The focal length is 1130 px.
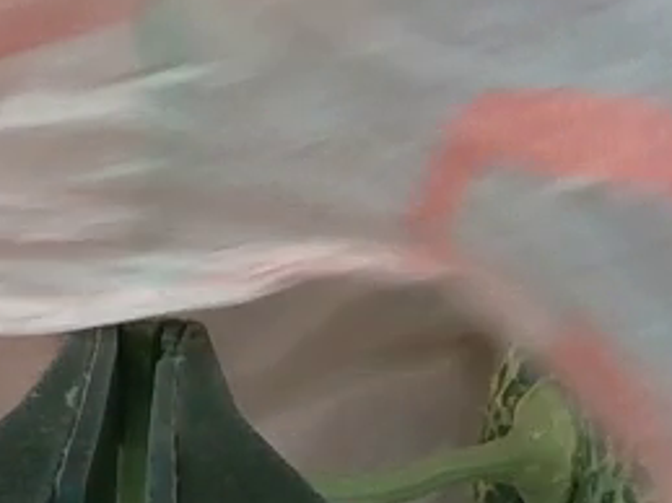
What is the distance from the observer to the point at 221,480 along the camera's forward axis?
0.090 m

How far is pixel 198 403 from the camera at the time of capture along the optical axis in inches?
4.33

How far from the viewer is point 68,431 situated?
10.0 cm

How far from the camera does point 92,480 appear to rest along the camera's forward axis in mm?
91

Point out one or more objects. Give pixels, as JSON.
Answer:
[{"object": "netted melon", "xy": [572, 480]}]

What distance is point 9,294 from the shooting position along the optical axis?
0.141 metres

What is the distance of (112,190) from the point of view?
0.476 ft

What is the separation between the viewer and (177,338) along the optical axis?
135mm
